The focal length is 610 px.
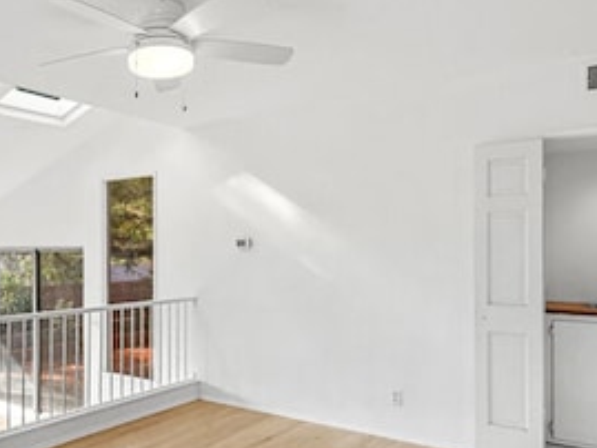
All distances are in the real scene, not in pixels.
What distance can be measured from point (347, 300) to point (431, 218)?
940 mm

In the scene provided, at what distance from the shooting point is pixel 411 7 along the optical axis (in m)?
3.57

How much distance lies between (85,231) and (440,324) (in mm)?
3907

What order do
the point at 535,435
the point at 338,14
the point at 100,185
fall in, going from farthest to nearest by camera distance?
the point at 100,185 > the point at 535,435 > the point at 338,14

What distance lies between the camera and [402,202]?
5.11 m

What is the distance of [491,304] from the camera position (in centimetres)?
470

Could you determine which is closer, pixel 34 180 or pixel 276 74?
pixel 276 74

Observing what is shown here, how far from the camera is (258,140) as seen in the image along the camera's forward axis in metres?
5.76

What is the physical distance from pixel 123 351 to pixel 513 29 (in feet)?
14.7

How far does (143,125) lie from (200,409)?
2.98 metres

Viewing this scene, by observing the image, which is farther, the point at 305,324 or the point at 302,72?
the point at 305,324

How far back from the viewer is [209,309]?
594 cm

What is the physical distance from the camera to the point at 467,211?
192 inches

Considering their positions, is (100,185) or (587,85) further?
(100,185)

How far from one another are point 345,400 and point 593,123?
268 cm

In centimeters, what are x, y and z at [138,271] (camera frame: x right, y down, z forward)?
(-175, 52, 641)

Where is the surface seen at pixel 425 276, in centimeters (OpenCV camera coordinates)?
(89, 41, 500)

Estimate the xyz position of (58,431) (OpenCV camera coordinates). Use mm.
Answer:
(-1824, 1589, 4313)

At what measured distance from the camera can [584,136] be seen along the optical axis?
4.63 metres

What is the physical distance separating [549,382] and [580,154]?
1760 mm

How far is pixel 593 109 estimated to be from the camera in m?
4.61

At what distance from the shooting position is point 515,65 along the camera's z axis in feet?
15.5

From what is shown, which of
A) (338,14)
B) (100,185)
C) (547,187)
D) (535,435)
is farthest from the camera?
(100,185)
